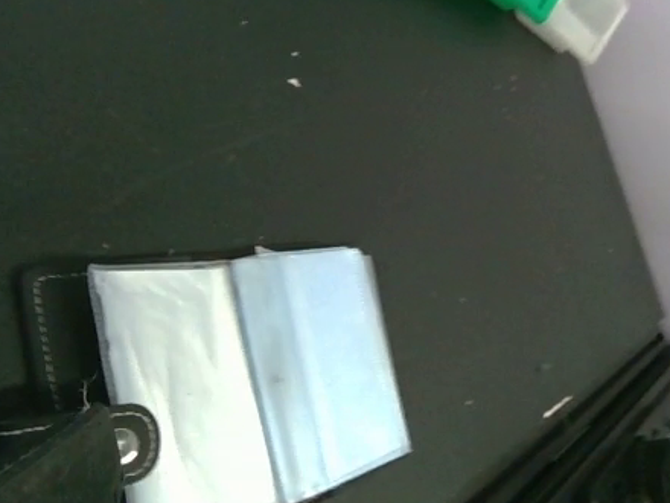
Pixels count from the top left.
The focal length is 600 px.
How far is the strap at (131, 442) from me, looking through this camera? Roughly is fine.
The distance between the lens and the strap at (131, 442) is 17 cm.
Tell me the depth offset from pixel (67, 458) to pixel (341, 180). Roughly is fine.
The additional distance from the camera to pixel (341, 180), beyond pixel (67, 458), is 22 cm.
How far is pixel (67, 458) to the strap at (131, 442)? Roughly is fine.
Straight-line distance, pixel (67, 458) to the strap at (131, 442): 9 cm.
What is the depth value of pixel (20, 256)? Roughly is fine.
The photo places pixel (20, 256) at a depth of 19 cm.
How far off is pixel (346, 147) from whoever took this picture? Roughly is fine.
Pixel (346, 147) is at a depth of 31 cm.
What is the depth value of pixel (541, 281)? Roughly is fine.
Pixel (541, 281) is at a depth of 44 cm.
